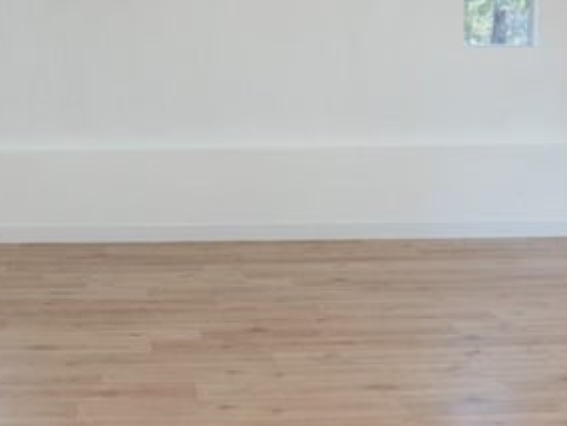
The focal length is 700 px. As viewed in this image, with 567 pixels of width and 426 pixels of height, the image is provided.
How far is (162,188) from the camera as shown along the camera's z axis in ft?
17.3

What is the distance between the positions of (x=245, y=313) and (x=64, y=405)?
1338 millimetres

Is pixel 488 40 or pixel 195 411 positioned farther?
pixel 488 40

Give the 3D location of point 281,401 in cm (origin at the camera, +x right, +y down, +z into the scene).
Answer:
(-2, 72, 286)

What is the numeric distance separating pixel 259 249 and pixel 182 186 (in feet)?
2.46

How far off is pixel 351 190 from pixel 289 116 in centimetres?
73

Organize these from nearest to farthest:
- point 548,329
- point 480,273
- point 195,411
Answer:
1. point 195,411
2. point 548,329
3. point 480,273

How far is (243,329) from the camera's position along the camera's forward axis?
3613 mm

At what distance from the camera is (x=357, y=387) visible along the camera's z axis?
303cm

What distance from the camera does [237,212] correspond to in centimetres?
540

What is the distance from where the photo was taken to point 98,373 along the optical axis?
2986 millimetres

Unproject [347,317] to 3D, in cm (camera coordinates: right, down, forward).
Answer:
(31, 53, 386)

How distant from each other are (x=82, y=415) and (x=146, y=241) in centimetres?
270

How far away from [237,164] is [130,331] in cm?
213

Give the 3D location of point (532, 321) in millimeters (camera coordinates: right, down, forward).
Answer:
(1220, 530, 3954)

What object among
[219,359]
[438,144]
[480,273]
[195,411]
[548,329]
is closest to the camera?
[195,411]

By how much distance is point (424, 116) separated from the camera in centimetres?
565

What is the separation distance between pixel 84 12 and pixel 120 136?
3.19 feet

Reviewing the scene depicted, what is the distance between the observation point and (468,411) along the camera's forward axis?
2.92 m

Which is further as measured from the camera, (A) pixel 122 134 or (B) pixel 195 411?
(A) pixel 122 134

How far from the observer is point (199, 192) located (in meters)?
5.32

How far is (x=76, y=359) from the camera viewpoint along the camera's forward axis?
10.2ft

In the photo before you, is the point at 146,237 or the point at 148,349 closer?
the point at 148,349
